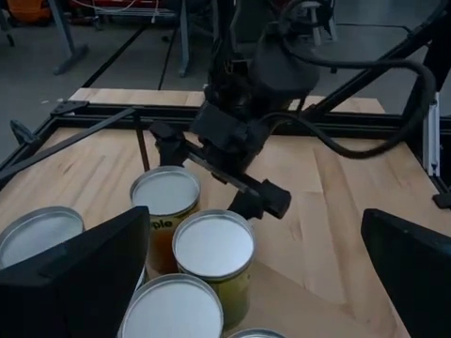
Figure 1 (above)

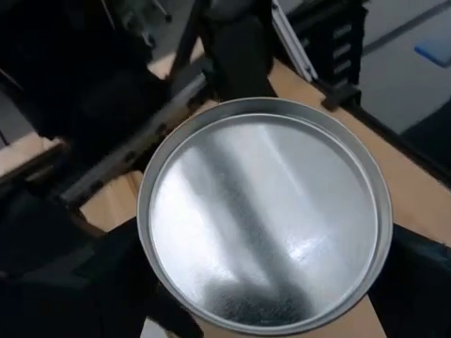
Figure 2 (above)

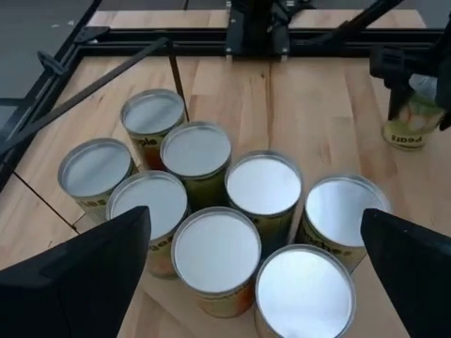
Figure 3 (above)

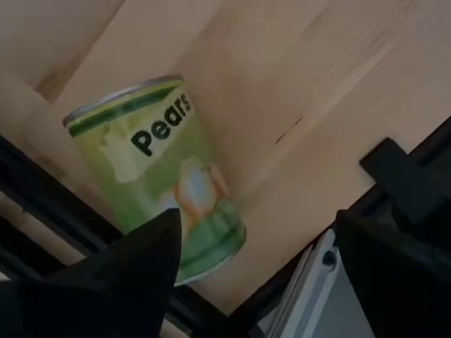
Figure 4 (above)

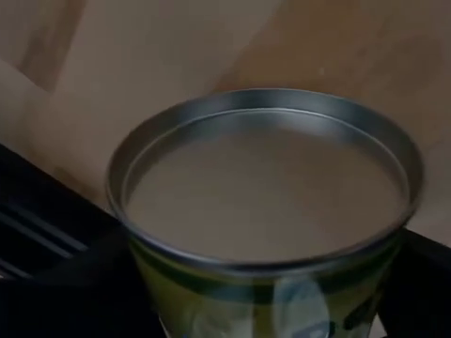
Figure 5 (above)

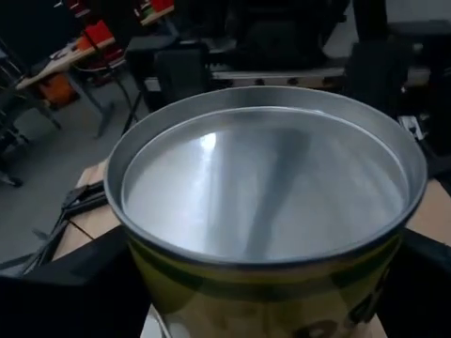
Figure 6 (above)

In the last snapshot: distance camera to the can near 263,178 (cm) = 8
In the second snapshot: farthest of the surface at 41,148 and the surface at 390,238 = surface at 41,148
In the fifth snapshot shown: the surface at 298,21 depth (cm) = 8
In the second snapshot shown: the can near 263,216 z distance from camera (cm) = 8
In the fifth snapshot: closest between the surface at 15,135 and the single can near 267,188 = single can near 267,188
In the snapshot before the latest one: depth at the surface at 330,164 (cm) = 8
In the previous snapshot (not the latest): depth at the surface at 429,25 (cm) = 8
